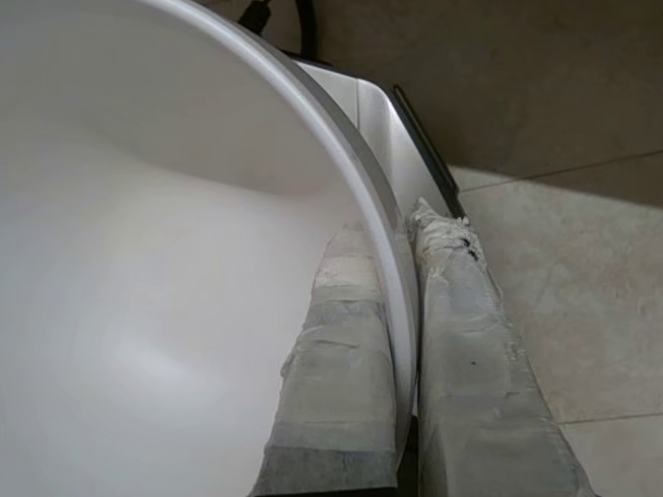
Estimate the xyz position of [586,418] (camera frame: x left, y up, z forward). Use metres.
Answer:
(-0.350, -0.235, 0.883)

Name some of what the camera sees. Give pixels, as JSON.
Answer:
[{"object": "dish", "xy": [77, 307]}]

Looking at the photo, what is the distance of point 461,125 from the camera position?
0.878 meters

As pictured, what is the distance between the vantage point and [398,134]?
0.651 metres

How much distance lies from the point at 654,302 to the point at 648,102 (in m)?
0.253

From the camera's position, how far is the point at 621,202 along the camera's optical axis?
2.719ft

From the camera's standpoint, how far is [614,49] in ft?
2.648

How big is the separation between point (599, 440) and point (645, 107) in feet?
1.467

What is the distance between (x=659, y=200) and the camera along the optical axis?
0.815m

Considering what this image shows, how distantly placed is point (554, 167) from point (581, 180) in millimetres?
37

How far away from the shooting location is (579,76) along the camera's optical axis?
824 mm

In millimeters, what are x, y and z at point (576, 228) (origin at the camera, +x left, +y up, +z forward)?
(-320, 25, 852)

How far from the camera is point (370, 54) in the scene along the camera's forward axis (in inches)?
35.56

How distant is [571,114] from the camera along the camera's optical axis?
2.735 ft
